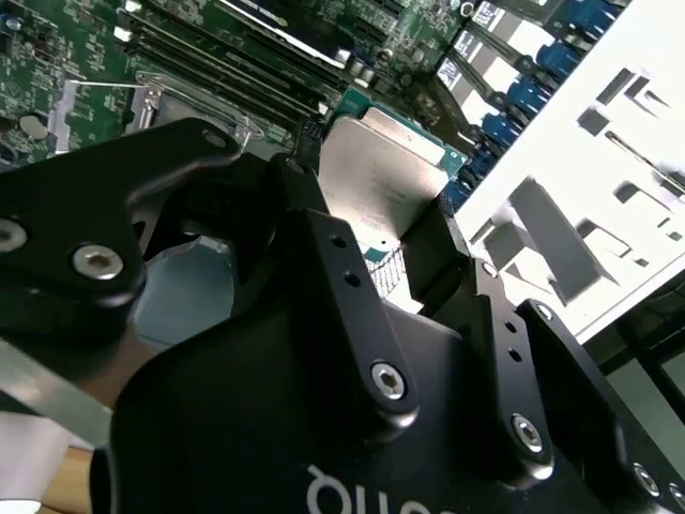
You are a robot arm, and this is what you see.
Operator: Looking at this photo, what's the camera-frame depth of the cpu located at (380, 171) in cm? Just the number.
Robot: 14.4
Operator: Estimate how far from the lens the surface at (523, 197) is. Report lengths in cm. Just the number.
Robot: 39.1
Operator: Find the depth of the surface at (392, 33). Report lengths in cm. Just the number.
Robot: 29.9
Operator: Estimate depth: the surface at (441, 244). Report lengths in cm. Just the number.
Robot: 14.1
